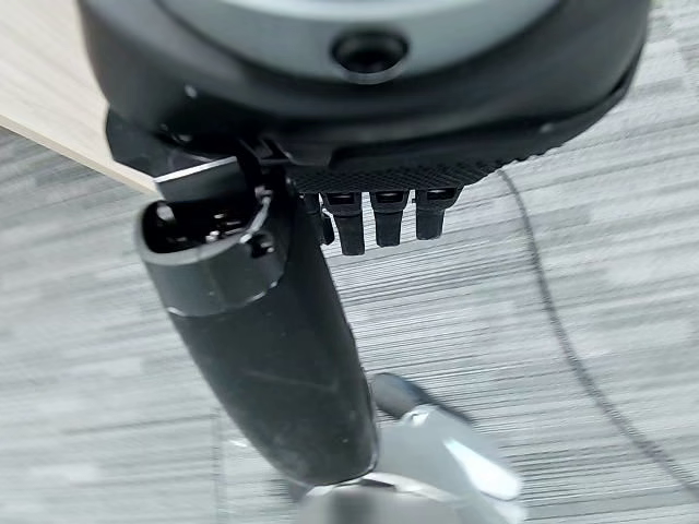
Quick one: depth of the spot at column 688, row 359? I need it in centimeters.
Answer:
50.3
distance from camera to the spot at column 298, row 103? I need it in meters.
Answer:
0.047
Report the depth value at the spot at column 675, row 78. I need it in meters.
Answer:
0.523
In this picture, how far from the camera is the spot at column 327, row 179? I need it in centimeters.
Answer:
6.9
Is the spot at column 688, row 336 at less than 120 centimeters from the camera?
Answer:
Yep.
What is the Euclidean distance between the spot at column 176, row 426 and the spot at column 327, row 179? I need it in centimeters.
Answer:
67.9
